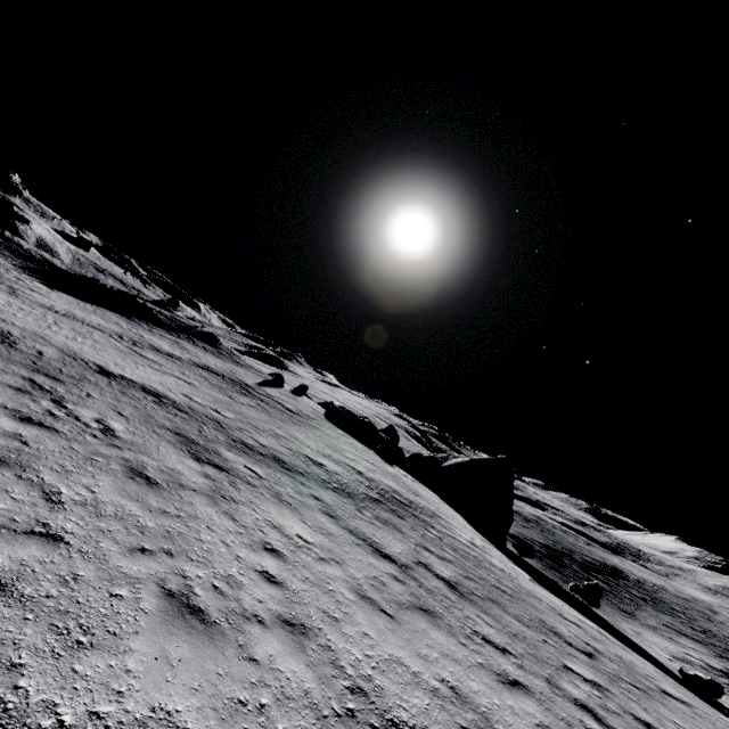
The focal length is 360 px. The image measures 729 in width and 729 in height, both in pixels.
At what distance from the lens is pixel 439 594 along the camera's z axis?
10.0 m

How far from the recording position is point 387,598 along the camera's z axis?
8.45 m

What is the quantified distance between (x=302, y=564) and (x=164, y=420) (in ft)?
25.3

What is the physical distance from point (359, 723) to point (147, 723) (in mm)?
2693

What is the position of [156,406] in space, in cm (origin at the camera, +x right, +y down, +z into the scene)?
(-794, 159, 1391)

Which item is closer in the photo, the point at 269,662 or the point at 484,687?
the point at 269,662

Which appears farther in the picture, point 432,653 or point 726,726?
point 726,726

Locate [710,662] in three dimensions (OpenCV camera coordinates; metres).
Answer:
(37.91, 32.66, 39.97)

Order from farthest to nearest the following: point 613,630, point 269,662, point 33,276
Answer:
1. point 33,276
2. point 613,630
3. point 269,662

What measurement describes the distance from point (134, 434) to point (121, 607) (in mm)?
6602

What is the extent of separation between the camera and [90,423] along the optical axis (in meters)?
9.61

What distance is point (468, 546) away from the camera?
660 inches

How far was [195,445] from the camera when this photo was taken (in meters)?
11.8

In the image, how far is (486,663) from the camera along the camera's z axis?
7.81 meters

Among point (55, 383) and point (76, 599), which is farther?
point (55, 383)

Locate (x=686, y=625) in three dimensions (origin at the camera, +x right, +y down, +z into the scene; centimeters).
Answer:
(4221, 3429, 4781)

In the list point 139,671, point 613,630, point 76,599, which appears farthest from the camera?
point 613,630

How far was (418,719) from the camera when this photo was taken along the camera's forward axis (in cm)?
541

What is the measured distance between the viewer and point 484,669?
7.56m

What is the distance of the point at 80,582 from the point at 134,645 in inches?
47.5

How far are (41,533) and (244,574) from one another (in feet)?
10.4

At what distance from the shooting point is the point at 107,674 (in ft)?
12.8

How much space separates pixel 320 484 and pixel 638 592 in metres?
63.6
